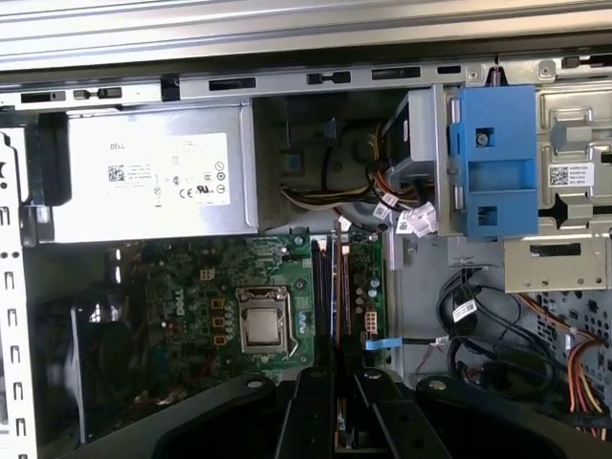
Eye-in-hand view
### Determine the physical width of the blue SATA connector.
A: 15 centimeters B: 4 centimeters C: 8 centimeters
B

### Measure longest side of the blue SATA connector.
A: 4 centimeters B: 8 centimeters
B

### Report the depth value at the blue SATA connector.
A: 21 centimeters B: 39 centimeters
A

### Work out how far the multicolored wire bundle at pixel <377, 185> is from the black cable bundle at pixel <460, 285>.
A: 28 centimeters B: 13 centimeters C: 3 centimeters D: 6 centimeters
B

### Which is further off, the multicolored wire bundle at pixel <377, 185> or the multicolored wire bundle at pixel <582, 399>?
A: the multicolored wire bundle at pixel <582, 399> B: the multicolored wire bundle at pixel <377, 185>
B

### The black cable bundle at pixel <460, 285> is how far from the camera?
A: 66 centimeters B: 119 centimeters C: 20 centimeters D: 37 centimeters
D

